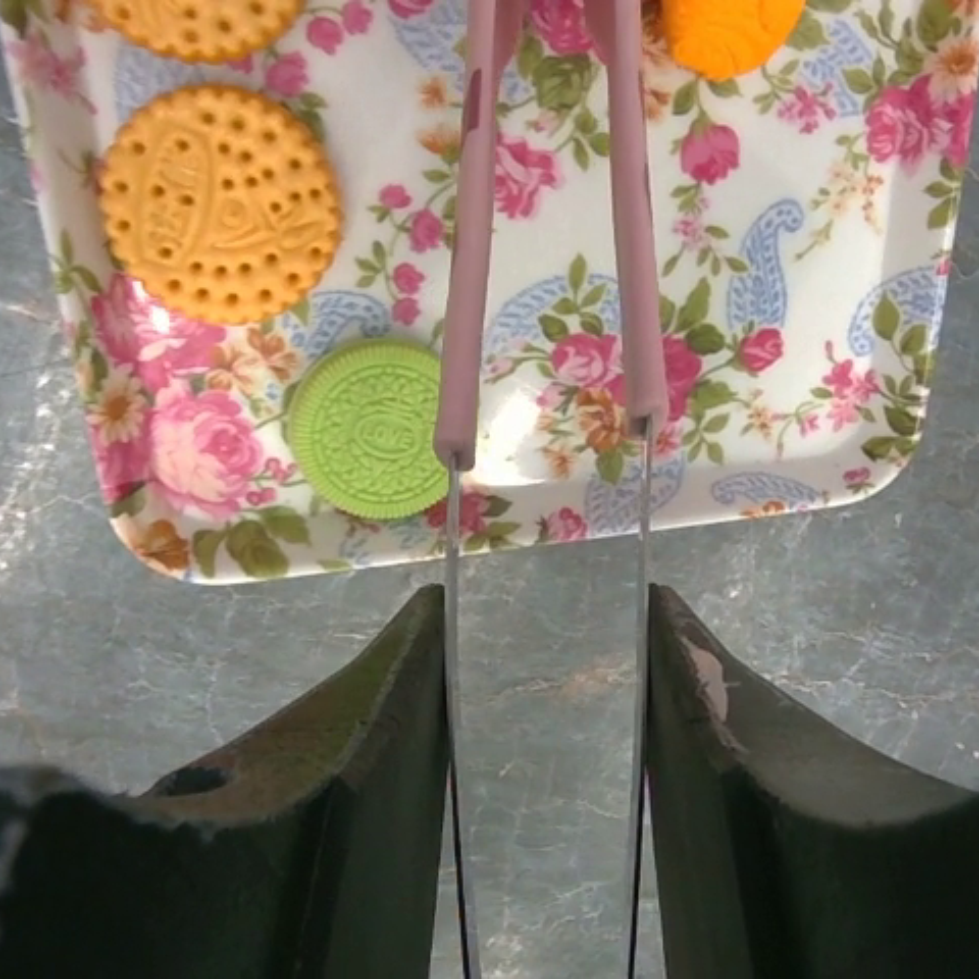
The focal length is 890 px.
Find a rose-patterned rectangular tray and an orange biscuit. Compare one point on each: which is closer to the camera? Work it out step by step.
Rose-patterned rectangular tray: at (806, 151), depth ≈ 22.4 cm
Orange biscuit: at (217, 174), depth ≈ 17.9 cm
Depths: 17.9 < 22.4
Closer to the camera: orange biscuit
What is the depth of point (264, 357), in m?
0.205
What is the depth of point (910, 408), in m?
0.247
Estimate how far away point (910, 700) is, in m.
0.311
